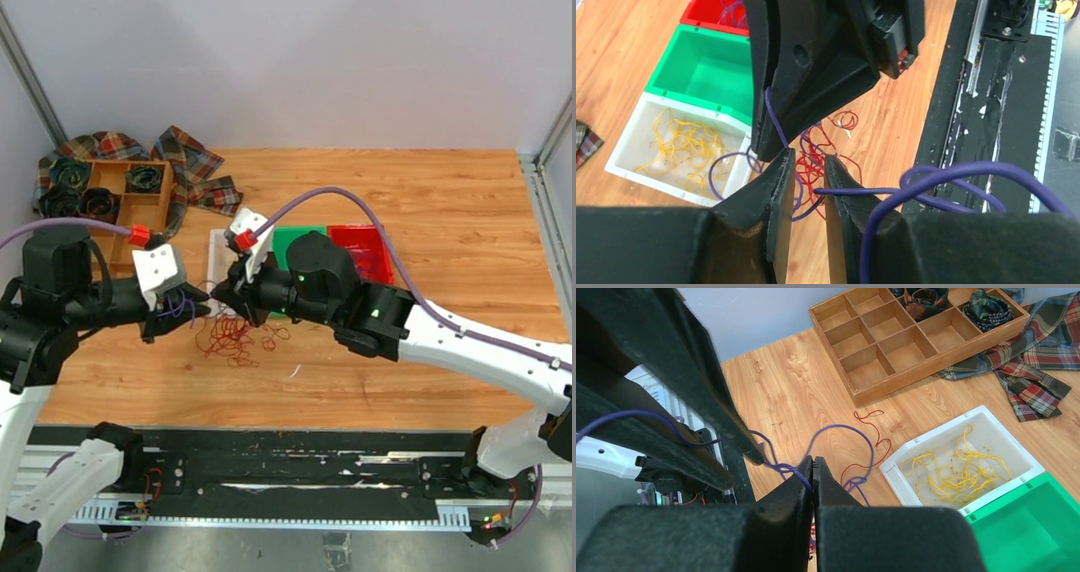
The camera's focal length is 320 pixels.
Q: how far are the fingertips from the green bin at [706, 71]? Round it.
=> Approximately 18 inches
